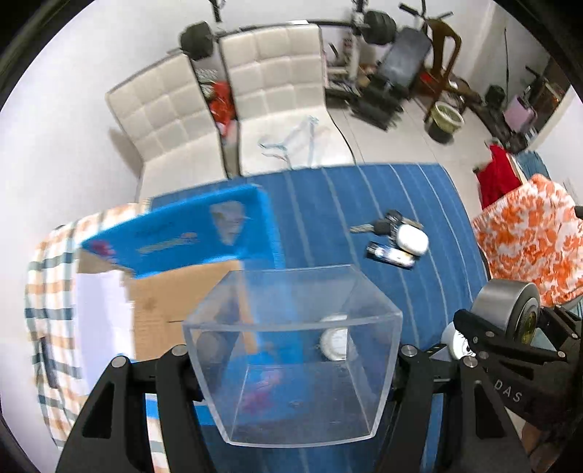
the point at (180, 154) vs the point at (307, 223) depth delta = 19 in
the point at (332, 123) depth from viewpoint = 32 in
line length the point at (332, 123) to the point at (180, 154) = 26 in
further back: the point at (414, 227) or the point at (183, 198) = the point at (183, 198)
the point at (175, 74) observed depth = 22 in
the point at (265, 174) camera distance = 15 in
